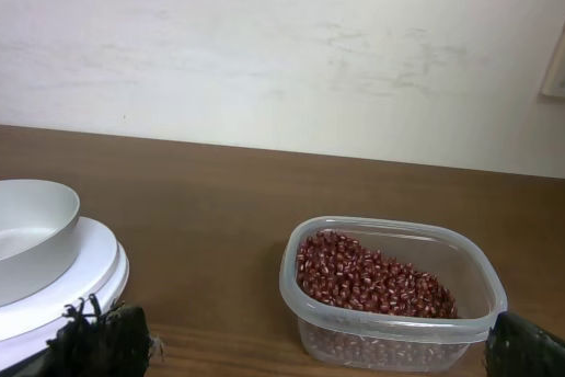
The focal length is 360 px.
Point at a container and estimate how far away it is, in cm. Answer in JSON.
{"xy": [356, 339], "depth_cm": 24.4}
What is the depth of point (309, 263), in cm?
27.3
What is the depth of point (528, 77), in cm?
55.6
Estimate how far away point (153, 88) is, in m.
0.585
